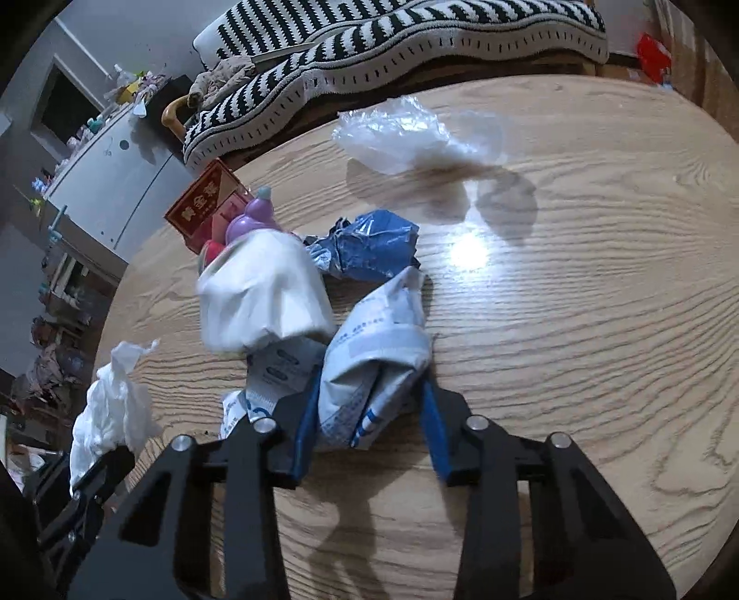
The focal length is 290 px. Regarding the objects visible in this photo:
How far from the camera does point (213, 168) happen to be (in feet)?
0.501

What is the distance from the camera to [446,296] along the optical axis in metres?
0.149

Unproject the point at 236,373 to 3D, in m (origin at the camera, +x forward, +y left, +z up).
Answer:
(0.185, 0.098, -0.052)

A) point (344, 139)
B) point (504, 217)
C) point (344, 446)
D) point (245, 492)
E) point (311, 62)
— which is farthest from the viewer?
point (311, 62)

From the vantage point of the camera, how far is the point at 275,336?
0.104 metres

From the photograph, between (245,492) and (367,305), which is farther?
(367,305)

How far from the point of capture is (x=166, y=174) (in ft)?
3.623

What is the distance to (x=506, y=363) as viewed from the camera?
121mm

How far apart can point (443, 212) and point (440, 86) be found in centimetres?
79.1

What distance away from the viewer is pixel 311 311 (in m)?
0.112

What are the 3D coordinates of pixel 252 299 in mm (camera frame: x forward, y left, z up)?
(108, 48, 1)

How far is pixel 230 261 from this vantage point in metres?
0.121

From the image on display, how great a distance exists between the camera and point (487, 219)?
15.9cm

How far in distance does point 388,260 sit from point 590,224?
5.05 inches

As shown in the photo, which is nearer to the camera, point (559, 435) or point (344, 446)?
point (559, 435)

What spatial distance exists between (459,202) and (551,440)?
153 mm

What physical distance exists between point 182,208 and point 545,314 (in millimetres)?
229
